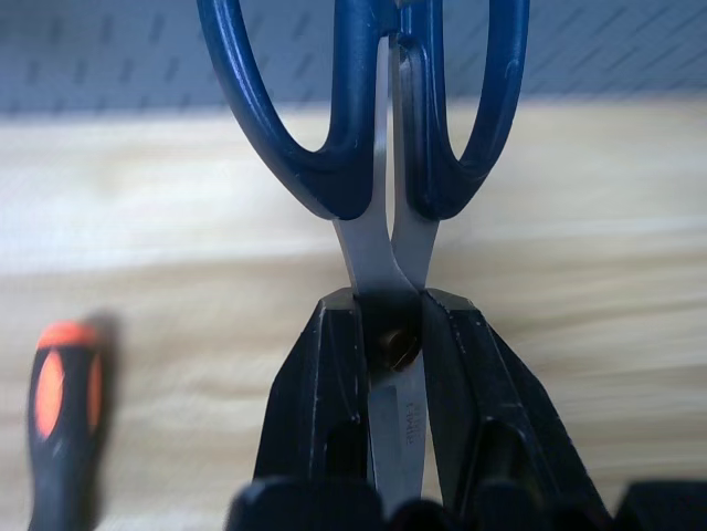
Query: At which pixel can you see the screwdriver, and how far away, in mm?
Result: (61, 426), 174 millimetres
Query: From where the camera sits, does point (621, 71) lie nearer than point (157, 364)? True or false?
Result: false
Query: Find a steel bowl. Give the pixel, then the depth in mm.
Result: I don't see the steel bowl anywhere in the frame.
